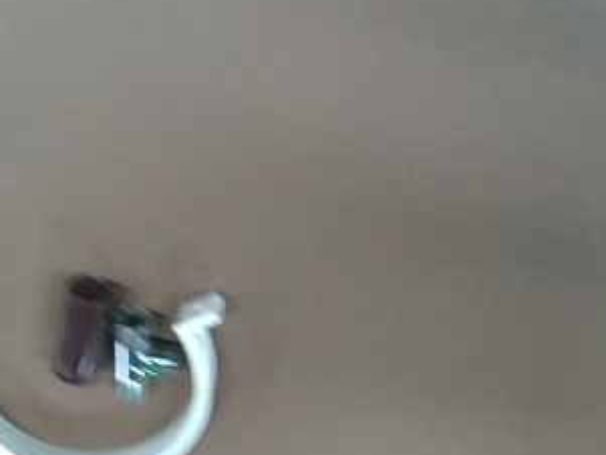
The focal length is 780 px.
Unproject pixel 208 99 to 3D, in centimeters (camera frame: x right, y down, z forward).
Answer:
(-5.1, -6.7, 41.4)

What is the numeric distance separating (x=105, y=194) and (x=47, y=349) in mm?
113

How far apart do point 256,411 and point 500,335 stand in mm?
160

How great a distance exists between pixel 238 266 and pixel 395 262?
91mm

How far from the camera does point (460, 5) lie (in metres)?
0.401

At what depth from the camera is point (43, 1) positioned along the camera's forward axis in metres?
0.390

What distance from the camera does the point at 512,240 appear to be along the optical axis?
1.497 feet

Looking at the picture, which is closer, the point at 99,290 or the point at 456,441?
the point at 99,290

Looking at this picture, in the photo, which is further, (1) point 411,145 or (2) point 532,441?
(2) point 532,441

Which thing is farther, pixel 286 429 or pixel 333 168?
pixel 286 429

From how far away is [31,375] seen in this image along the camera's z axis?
0.480 m

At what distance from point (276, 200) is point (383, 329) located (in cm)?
10.6

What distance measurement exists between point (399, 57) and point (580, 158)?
0.381ft

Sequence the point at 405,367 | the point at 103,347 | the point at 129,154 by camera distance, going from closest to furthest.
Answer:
the point at 129,154
the point at 103,347
the point at 405,367

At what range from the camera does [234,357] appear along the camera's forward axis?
1.576 feet

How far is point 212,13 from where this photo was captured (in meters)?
0.397

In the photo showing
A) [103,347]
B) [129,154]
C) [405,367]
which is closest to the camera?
[129,154]

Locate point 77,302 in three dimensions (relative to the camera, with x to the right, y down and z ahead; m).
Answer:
(-0.130, 0.044, 0.440)

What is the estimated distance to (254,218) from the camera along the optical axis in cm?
44.3

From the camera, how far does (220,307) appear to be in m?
0.458

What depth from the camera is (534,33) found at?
409mm

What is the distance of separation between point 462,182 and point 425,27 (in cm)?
8.8

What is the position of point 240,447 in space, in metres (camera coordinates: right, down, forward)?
(-0.042, 0.147, 0.510)
